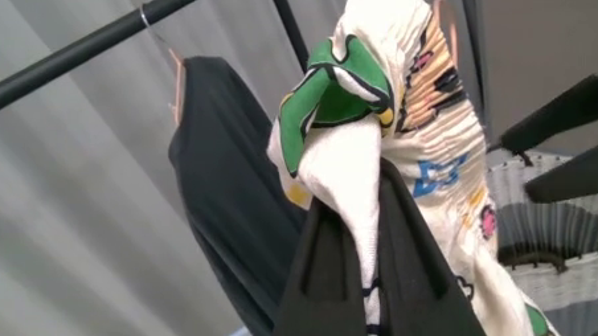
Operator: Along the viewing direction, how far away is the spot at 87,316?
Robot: 118.9 cm.
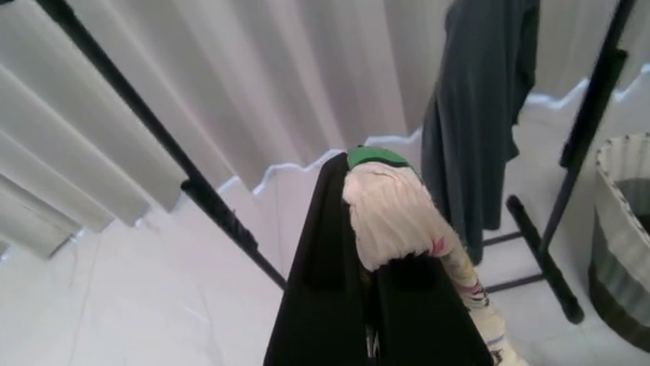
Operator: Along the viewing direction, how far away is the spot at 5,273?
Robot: 169.6 cm.
